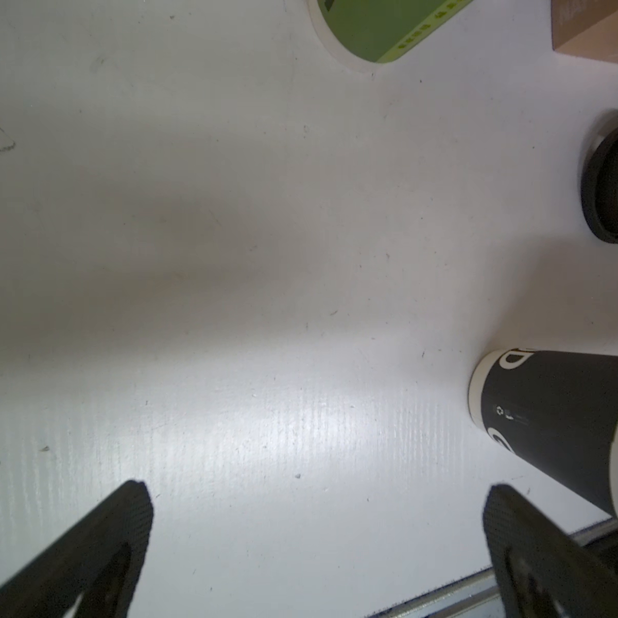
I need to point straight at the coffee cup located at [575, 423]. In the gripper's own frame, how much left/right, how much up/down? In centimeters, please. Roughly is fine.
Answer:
13 cm to the right; 4 cm down
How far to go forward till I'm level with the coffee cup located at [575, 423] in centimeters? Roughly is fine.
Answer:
7 cm
